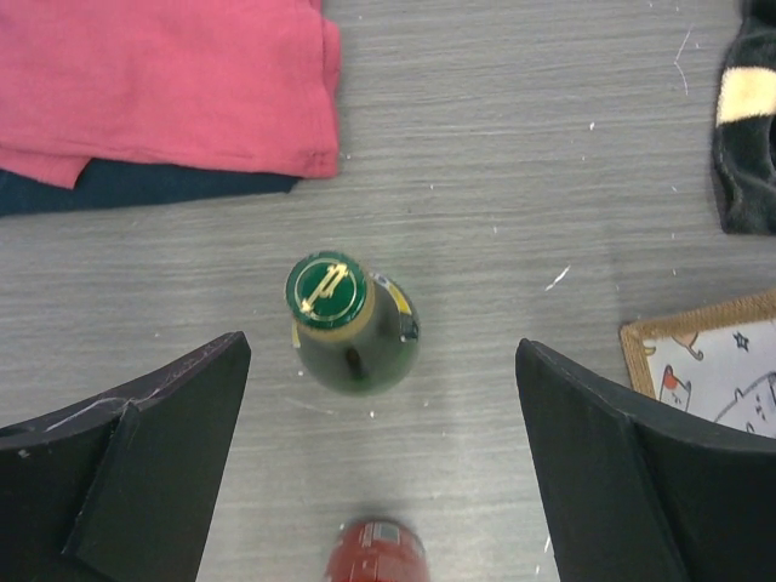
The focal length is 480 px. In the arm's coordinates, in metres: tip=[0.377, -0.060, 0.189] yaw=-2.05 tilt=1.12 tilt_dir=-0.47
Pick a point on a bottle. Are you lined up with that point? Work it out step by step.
Bottle: at (352, 325)
Where the gripper would land if lowered vertically: (385, 363)
Offset right in the picture ≈ -0.009 m
Offset up in the picture ≈ 0.007 m
Picture right, in the arm's axes = (cos(yaw), sin(yaw)) = (cos(-2.05), sin(-2.05)) = (-0.461, -0.887)
Picture up, in the arm's axes = (-sin(yaw), cos(yaw)) = (0.887, -0.461)
Move = offset right × picture right + offset up × picture up = -0.009 × (-0.461, -0.887) + 0.007 × (0.887, -0.461) = (0.010, 0.005) m
Goal = tip + move = (0.377, -0.060) + (0.010, 0.005) = (0.387, -0.055) m
Length of the move = √(0.010² + 0.005²) = 0.011 m
Lined up (within 0.02 m)? 0.011 < 0.02, so yes
